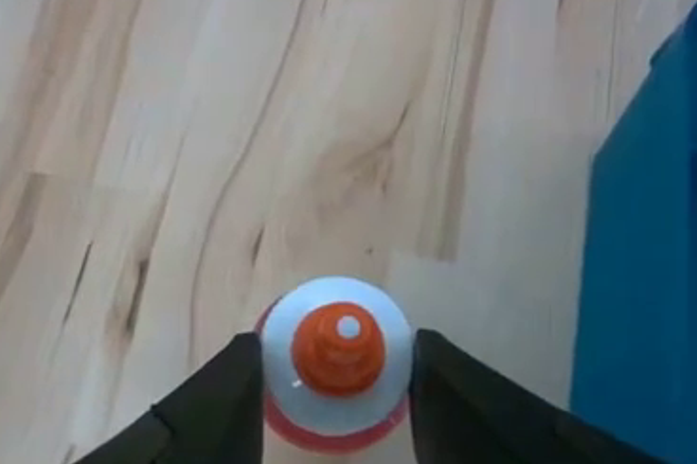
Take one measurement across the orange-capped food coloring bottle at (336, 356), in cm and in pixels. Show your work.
Real span ~ 3.2 cm
Edge pixels: (328, 276), (347, 451)
Apparent span = sqrt((347 - 328)**2 + (451 - 276)**2) = 176 px
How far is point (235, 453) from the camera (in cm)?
7.5
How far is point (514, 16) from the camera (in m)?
0.231
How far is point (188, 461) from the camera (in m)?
0.063
